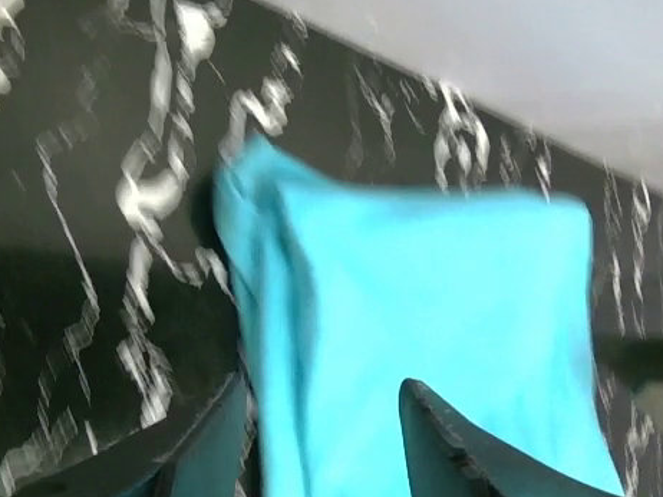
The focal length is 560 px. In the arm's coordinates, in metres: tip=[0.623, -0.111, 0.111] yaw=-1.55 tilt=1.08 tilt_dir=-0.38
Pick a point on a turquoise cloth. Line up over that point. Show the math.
Turquoise cloth: pixel (366, 288)
Spot straight below the gripper: (189, 386)
Error right in the picture ≈ 0.061 m
Error up in the picture ≈ 0.041 m
Picture right, in the arm's axes = (cos(yaw), sin(yaw)) = (cos(-1.55), sin(-1.55)) = (0.021, -1.000)
Picture up, in the arm's axes = (-sin(yaw), cos(yaw)) = (1.000, 0.021)
Move = error right * picture right + error up * picture up = 0.061 * (0.021, -1.000) + 0.041 * (1.000, 0.021) = (0.042, -0.060) m
New position = tip + move = (0.623, -0.111) + (0.042, -0.060) = (0.665, -0.171) m
Distance to move = sqrt(0.042^2 + (-0.060)^2) = 0.073 m
Already lined up (within 0.02 m)? 0.073 >= 0.02, so no
